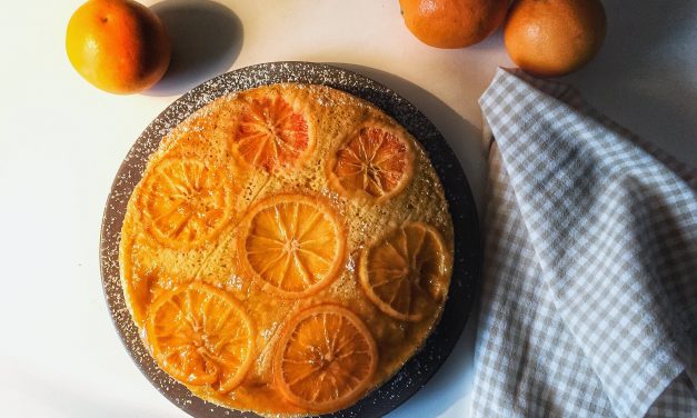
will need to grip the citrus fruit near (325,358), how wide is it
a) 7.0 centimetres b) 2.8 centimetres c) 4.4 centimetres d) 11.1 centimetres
a

